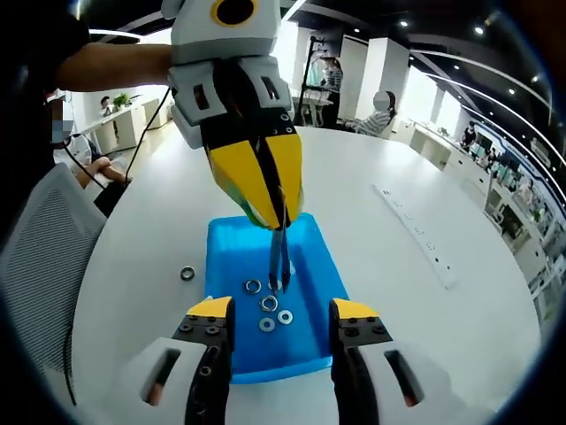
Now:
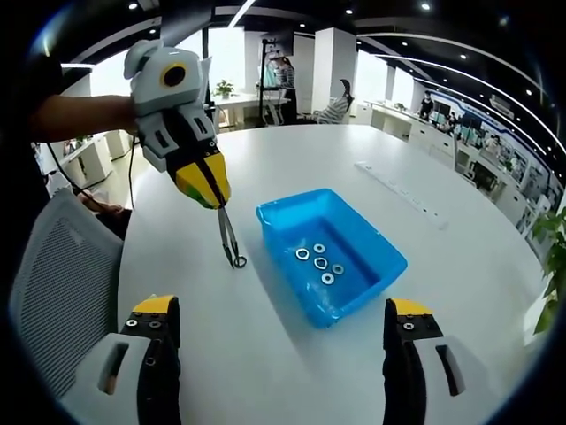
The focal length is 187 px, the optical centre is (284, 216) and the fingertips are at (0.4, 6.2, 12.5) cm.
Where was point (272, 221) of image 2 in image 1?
[231, 239]
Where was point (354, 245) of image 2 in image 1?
[318, 292]
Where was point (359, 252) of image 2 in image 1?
[320, 303]
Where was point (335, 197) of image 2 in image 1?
[314, 226]
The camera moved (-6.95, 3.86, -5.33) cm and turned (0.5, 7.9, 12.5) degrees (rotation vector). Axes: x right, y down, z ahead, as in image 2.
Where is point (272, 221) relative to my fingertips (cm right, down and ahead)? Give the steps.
Same point in image 1: (231, 239)
Lens distortion: small
With the camera's turn undone = (231, 239) rotated by (-0.5, -7.9, -12.5) degrees = (209, 256)
Parallax in x = 209 - 272 = -63 px
Pixels from centre = 209 - 284 = -75 px
Depth = (focal length * move right - pixels from centre * move ahead) / parallax = (187 * (-6.95) - (-75) * (-5.33)) / (-63) = (-1299.65 - 399.75) / (-63) = -1699.4 / (-63) = 27.0 cm
Right of the camera = (x - centre x) * depth / focal length = (272 - 284) * 27.0 / 187 = -1.7 cm
Down from the camera = (y - centre y) * depth / focal length = (221 - 216) * 27.0 / 187 = 0.7 cm
From the fingertips = (right, down, depth) - fingertips = (-1.7, 0.7, 27.0) - (0.4, 6.2, 12.5) = (-2.1, -5.5, 14.5) cm
Between the fingers? no
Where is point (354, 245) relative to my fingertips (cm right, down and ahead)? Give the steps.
Same point in image 1: (318, 292)
Lens distortion: small
With the camera's turn undone = (318, 292) rotated by (-0.5, -7.9, -12.5) degrees = (308, 286)
Parallax in x = 308 - 354 = -46 px
Pixels from centre = 308 - 284 = 24 px
Depth = (focal length * move right - pixels from centre * move ahead) / parallax = (187 * (-6.95) - 24 * (-5.33)) / (-46) = (-1299.65 - (-127.92)) / (-46) = -1171.73 / (-46) = 25.5 cm
Right of the camera: about 10.1 cm
Down from the camera: about 4.2 cm
From the fingertips = (right, down, depth) - fingertips = (10.1, 4.2, 25.5) - (0.4, 6.2, 12.5) = (9.7, -2.0, 13.0) cm
Between the fingers? no
